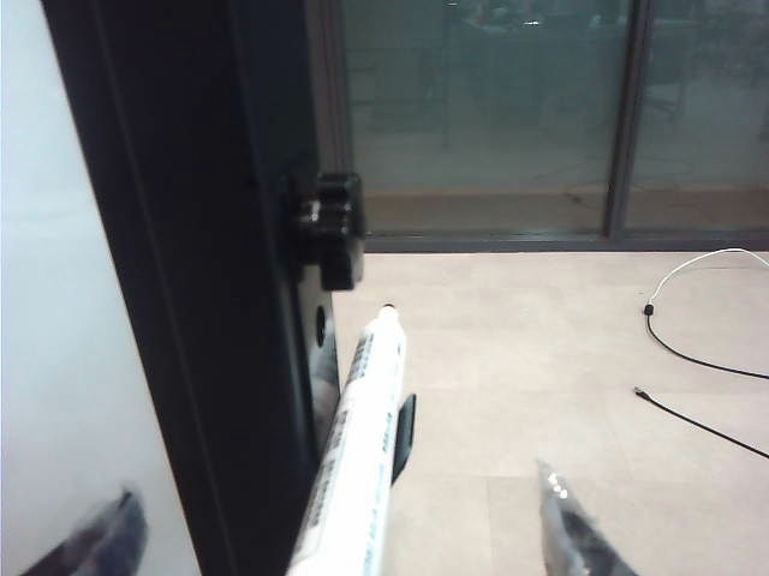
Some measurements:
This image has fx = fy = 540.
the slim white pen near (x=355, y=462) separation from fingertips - 1.3 cm
